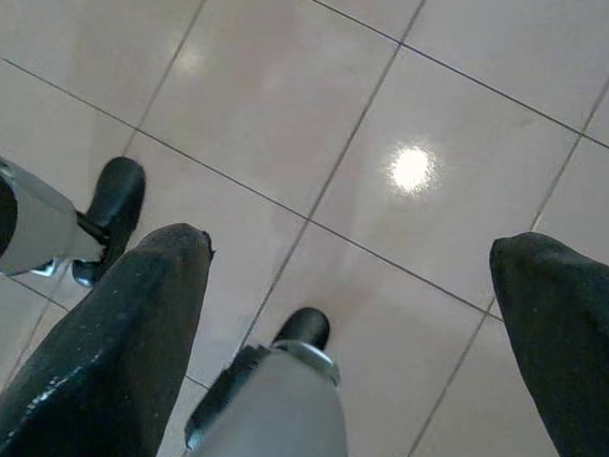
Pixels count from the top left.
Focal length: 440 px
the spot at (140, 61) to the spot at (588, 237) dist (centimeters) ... 71
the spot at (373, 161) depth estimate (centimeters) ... 64
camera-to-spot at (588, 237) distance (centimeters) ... 61
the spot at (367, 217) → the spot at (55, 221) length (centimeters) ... 39
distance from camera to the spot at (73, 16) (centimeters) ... 67
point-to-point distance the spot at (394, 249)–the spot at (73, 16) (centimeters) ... 61
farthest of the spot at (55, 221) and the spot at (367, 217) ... spot at (367, 217)
